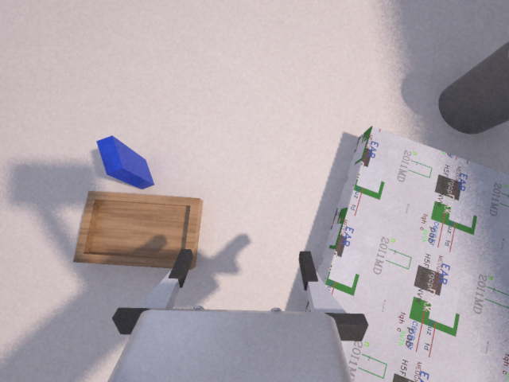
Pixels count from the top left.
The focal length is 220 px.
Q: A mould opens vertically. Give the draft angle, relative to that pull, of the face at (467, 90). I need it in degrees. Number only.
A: 0
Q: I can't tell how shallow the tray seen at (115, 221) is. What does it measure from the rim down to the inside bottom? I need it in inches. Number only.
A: 0.3
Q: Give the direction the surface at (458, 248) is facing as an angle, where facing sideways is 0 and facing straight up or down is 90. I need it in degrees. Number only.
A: 90
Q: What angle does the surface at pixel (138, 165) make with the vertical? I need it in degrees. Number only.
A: 0
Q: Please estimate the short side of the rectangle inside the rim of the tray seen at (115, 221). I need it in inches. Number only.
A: 1.8
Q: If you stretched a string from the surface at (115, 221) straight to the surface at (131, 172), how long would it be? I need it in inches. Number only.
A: 2.2
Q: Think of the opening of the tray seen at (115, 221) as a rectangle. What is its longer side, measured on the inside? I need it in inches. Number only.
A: 3.2
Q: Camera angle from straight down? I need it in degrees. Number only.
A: 11
